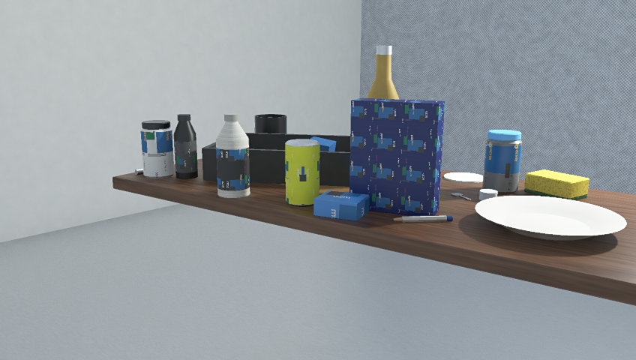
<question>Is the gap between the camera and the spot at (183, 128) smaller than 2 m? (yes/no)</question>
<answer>Yes</answer>
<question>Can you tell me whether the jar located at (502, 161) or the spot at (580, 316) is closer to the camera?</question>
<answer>The jar located at (502, 161)</answer>
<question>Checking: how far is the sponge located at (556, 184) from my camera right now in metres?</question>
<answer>1.11 m</answer>
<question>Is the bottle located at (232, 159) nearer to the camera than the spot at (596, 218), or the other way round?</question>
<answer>The spot at (596, 218)</answer>
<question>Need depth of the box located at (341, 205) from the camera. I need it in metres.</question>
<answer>0.97 m</answer>
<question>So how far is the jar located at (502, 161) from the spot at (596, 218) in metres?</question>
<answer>0.24 m</answer>
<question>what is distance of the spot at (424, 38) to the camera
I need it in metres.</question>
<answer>4.79 m</answer>
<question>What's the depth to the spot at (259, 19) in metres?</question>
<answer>4.37 m</answer>
